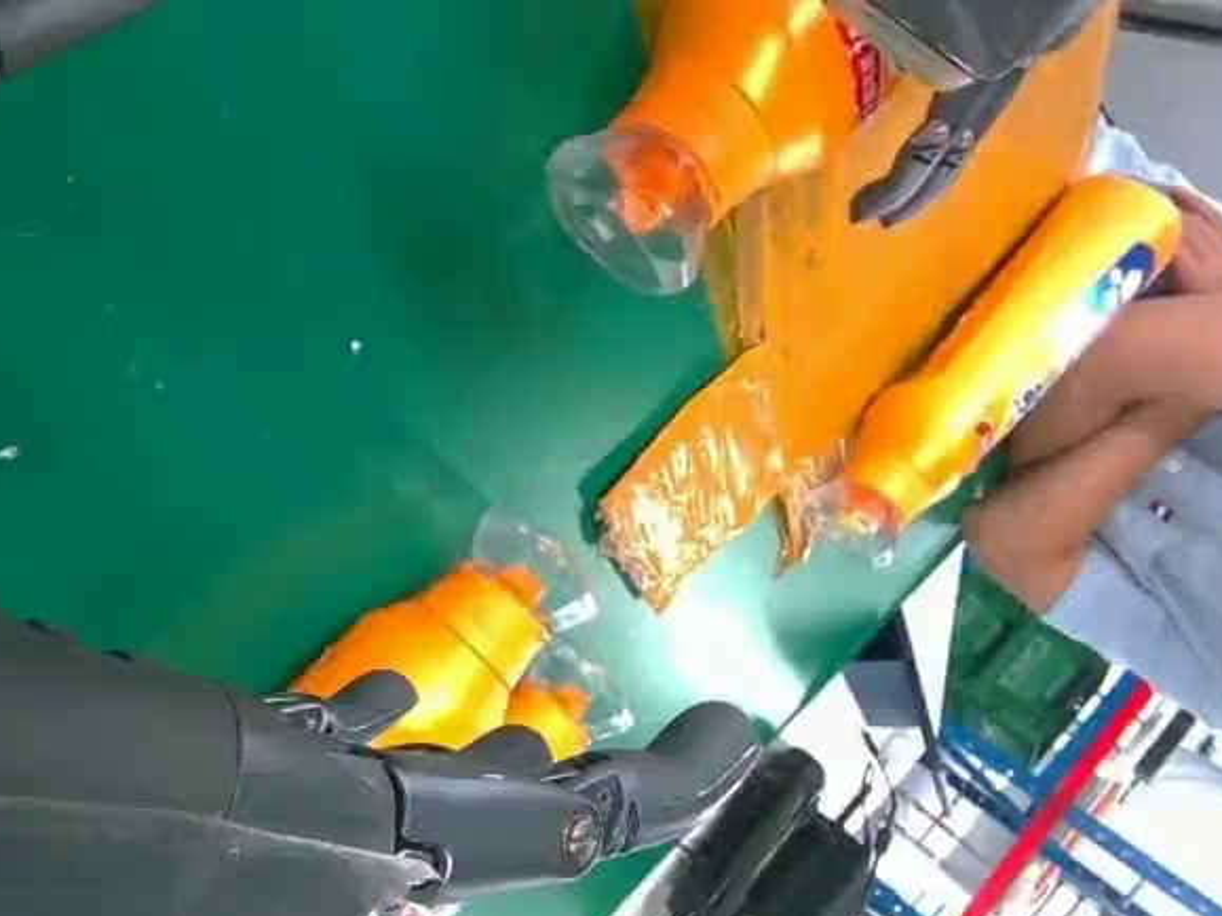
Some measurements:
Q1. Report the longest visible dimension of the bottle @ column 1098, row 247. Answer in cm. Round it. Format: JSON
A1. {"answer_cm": 28}

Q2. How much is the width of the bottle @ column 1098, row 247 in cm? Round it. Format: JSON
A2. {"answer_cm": 6}

